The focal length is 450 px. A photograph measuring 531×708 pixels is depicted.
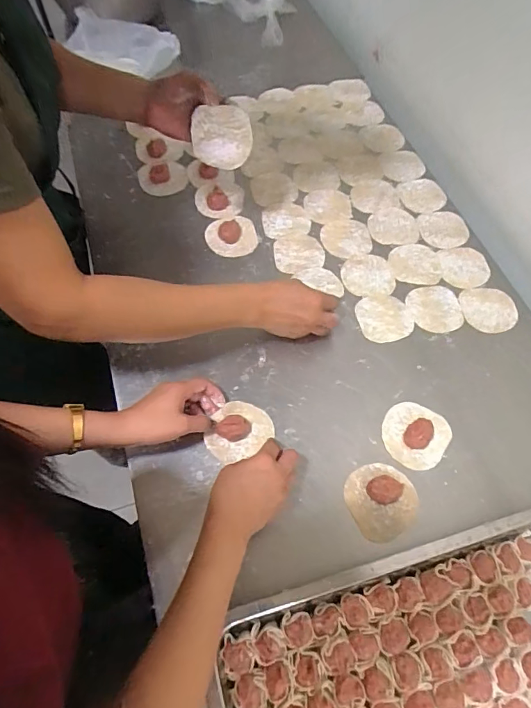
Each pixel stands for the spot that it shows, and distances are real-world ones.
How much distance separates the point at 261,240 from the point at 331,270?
12.7cm

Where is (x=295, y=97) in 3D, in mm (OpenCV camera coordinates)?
(60, -500, 876)

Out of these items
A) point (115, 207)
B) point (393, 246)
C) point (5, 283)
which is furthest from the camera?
point (115, 207)

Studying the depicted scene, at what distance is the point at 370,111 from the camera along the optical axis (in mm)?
864

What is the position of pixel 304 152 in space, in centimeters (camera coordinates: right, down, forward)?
(7.2, -37.2, 82.9)

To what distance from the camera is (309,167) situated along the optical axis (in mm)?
804

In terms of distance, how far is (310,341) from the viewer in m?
0.63

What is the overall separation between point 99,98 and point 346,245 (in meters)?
0.41

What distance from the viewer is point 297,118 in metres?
0.87

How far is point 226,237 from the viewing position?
2.349ft

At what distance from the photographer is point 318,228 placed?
732 mm

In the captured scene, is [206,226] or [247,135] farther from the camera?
[206,226]

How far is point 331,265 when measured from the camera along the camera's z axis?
0.70m

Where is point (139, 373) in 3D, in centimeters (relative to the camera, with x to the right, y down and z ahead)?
(-17.0, 2.6, 60.8)

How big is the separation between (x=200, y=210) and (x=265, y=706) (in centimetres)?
67.3

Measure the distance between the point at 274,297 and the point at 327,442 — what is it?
194 millimetres

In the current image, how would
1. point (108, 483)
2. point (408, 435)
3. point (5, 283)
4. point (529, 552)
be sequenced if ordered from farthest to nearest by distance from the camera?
point (108, 483) > point (408, 435) > point (529, 552) > point (5, 283)

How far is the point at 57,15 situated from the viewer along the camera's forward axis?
1157 millimetres

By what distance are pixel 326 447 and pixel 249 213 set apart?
0.41 meters

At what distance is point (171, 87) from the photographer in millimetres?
600

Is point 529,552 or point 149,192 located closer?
point 529,552

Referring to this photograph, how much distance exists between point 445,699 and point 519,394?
1.180 feet

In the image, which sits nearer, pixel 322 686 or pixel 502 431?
pixel 322 686
